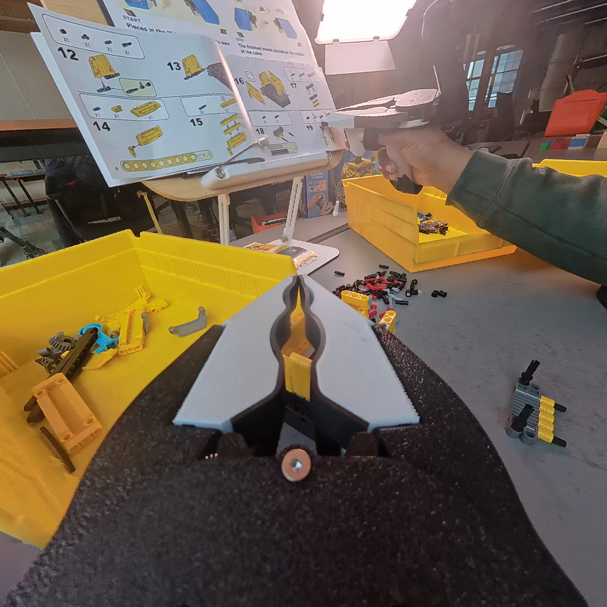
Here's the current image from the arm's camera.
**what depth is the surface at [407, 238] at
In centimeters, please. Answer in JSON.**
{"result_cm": 37.1}

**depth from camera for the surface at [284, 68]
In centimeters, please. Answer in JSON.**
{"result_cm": 36.7}

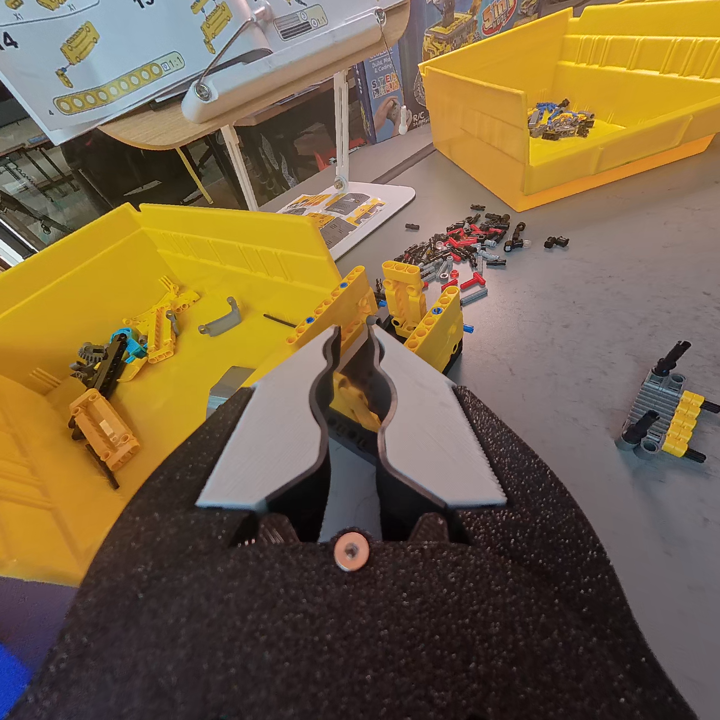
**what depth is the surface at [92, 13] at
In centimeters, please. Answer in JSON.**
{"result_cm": 19.4}

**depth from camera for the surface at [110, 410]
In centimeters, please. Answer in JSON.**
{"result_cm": 25.1}

